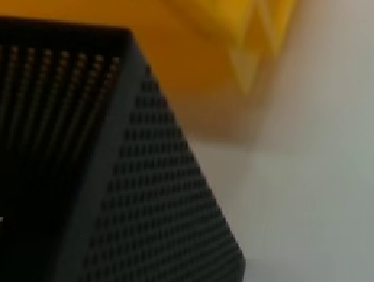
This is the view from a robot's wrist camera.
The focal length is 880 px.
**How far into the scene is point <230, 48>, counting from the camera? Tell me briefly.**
Point <230, 48> has a depth from the camera of 21.2 centimeters.

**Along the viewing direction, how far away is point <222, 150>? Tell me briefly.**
The range from the camera to point <222, 150> is 26.2 centimeters.

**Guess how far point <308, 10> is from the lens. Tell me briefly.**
The z-distance from the camera to point <308, 10> is 28.0 centimeters.

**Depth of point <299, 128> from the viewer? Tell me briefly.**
The estimated depth of point <299, 128> from the camera is 26.0 centimeters.

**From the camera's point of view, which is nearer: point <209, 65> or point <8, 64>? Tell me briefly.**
Of point <209, 65> and point <8, 64>, the lower depth value goes to point <8, 64>.

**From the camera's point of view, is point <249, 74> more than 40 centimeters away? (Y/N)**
N.

